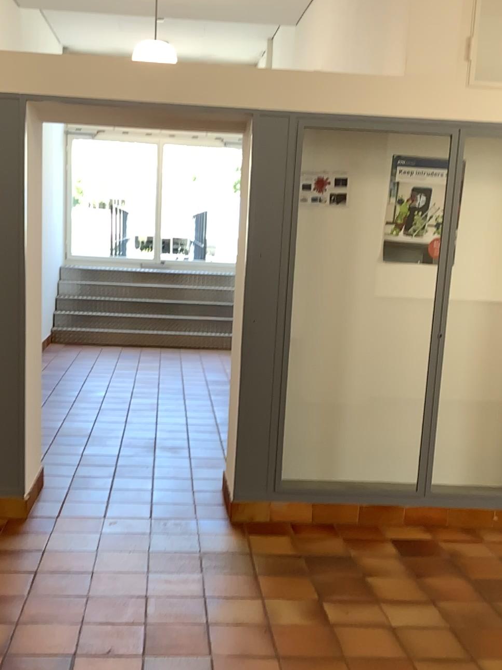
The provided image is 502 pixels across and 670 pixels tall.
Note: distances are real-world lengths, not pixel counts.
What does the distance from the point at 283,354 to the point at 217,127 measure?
128 cm

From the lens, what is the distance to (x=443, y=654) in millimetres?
3219

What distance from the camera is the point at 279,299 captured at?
175 inches

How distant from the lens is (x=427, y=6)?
169 inches

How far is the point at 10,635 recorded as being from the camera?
3.16 metres

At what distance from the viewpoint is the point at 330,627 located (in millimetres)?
3398

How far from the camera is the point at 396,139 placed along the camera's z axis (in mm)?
4669

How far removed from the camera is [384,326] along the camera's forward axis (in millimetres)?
4862

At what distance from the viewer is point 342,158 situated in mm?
4692

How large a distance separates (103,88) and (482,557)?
3.05 meters

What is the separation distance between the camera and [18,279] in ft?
13.8

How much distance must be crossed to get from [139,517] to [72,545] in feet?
1.73

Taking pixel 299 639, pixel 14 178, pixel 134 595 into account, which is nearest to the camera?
pixel 299 639

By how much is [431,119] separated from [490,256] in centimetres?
97

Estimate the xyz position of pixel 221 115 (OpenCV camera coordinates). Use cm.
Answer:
(-16, -114, 440)

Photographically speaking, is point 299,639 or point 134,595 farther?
point 134,595

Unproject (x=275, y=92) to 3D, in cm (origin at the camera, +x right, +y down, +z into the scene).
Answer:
(12, -123, 429)

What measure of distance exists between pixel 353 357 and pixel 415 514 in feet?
3.16

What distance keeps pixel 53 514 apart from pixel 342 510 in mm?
1617

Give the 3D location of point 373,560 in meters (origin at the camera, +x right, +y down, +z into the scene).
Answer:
(0.61, 1.13, 4.12)

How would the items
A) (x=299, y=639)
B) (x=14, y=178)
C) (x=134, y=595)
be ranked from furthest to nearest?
(x=14, y=178), (x=134, y=595), (x=299, y=639)
